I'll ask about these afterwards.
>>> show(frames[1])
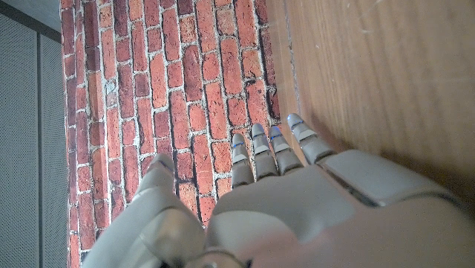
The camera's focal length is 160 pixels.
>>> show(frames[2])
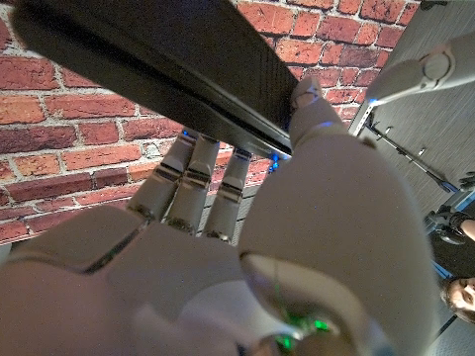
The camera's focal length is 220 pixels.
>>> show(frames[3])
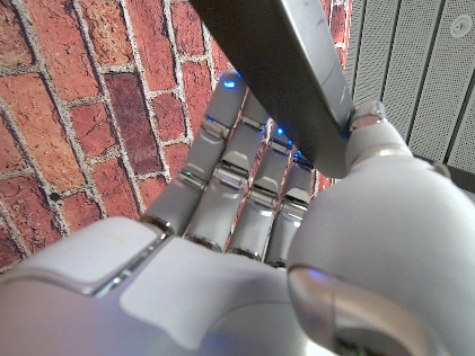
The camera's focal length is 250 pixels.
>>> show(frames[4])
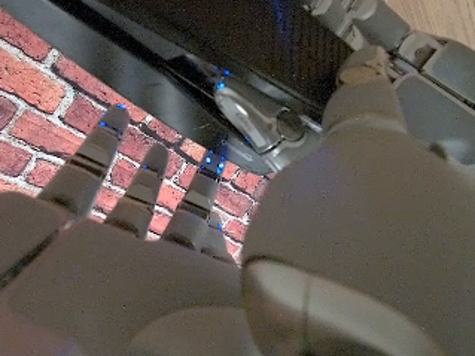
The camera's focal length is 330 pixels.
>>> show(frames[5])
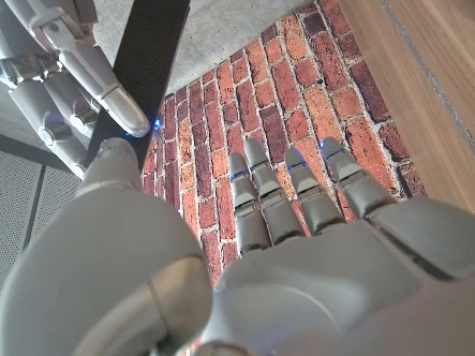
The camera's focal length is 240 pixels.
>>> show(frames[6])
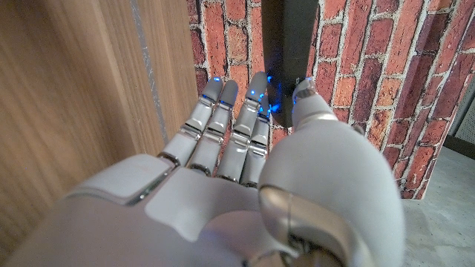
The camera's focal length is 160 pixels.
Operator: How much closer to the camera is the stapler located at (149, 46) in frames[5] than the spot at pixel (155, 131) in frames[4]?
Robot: 48.2 centimeters
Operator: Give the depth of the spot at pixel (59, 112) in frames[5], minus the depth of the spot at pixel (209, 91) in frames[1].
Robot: -36.3 centimeters
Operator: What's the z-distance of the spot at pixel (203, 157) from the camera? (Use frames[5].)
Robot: roughly 83.2 centimeters
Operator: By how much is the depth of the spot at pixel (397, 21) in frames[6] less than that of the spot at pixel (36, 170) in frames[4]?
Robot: 13.3 centimeters
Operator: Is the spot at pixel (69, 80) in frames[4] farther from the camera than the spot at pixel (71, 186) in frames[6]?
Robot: yep
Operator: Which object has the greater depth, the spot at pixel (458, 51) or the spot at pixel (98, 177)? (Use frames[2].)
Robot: the spot at pixel (98, 177)
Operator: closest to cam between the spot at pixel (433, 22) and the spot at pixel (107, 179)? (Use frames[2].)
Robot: the spot at pixel (107, 179)
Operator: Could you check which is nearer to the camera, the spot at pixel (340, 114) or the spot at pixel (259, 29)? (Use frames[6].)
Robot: the spot at pixel (259, 29)
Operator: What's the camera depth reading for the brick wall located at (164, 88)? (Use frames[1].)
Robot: roughly 59.2 centimeters
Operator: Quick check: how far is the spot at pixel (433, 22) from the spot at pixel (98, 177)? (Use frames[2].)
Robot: roughly 166.2 centimeters
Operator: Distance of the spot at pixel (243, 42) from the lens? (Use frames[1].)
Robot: roughly 54.9 centimeters
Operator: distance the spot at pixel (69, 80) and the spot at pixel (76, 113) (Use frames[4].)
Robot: roughly 5.8 centimeters
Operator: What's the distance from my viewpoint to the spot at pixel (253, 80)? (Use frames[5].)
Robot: roughly 81.5 centimeters
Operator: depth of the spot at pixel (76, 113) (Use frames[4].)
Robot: roughly 56.7 centimeters
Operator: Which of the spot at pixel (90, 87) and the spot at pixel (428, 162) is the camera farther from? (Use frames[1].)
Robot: the spot at pixel (90, 87)
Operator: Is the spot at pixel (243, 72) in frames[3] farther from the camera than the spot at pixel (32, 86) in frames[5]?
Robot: nope
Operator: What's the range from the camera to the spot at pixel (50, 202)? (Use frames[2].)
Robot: roughly 61.3 centimeters
